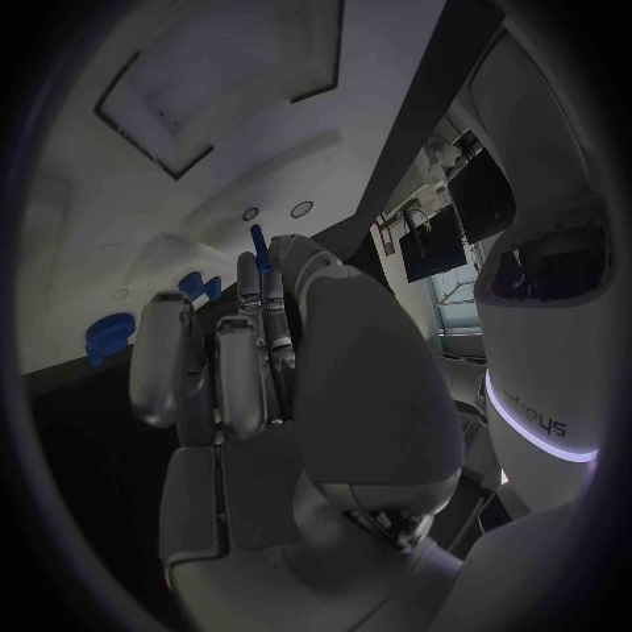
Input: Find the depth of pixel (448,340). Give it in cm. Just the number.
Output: 317.4
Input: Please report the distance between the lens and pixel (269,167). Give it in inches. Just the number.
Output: 3.5
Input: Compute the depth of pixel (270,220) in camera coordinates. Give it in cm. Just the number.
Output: 14.2
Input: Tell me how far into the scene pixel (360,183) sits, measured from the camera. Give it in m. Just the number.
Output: 0.169
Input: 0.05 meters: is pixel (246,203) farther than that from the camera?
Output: Yes.
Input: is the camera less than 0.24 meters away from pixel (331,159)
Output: Yes.
